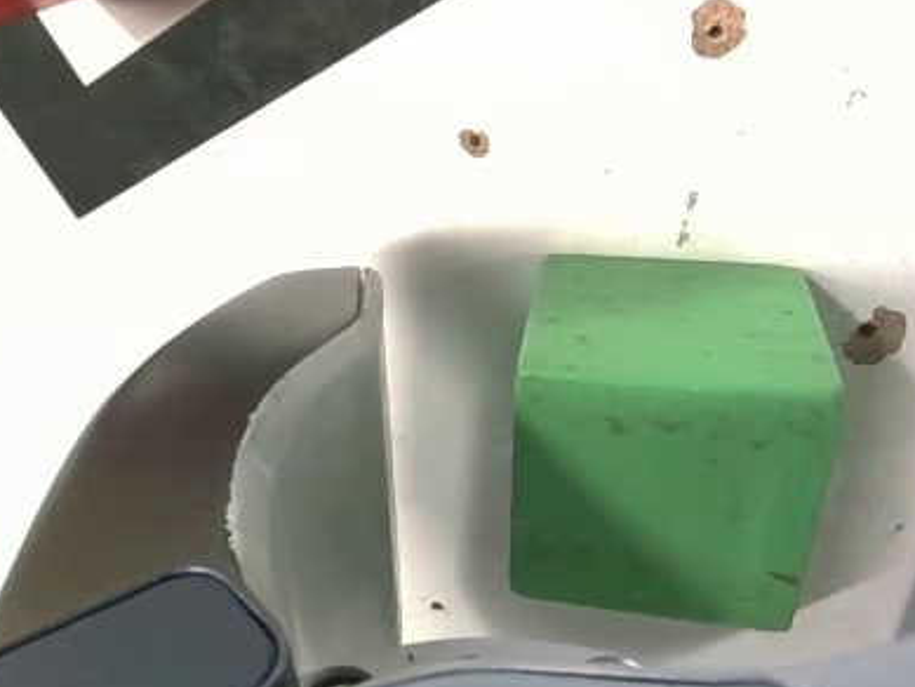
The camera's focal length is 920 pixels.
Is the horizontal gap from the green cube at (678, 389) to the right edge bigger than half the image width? no
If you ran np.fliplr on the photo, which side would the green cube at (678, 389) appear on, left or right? left
